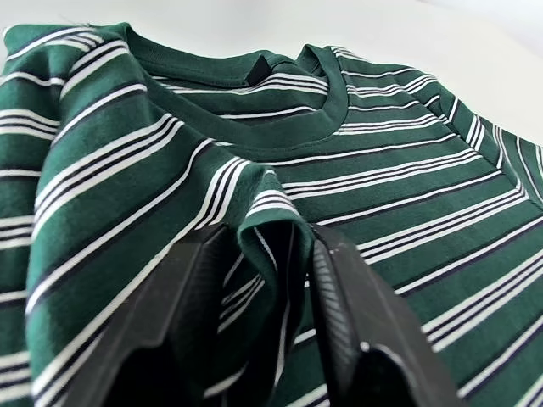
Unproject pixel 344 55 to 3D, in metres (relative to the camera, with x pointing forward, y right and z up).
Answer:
(0.203, 0.054, 0.128)

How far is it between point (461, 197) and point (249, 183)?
14.3cm

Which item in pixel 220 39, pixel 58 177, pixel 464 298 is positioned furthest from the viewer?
pixel 220 39

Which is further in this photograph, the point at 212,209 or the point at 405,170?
the point at 405,170

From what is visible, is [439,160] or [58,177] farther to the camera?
[439,160]

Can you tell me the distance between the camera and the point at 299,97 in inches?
6.10

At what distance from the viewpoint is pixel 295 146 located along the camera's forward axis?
140 millimetres

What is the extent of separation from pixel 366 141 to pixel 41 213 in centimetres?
16.0

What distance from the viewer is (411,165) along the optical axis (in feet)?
0.536

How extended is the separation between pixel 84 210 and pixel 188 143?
4.7 centimetres

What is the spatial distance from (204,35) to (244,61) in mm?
38

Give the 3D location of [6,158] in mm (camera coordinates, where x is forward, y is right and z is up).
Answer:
(83, -88, 19)

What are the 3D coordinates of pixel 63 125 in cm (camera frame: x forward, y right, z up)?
(9.1, -7.5, 3.3)

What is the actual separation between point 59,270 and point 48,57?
8.6 cm

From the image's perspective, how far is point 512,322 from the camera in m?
0.126

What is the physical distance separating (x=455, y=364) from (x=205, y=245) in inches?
4.55

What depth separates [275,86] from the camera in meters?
0.150

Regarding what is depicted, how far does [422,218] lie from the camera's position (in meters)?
0.143

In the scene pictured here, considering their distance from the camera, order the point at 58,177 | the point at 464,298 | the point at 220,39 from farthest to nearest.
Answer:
the point at 220,39 > the point at 464,298 > the point at 58,177

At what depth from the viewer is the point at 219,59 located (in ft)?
0.509

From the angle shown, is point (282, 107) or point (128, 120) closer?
point (128, 120)

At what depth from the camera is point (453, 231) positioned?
146mm

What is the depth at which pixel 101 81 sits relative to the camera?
0.098 metres
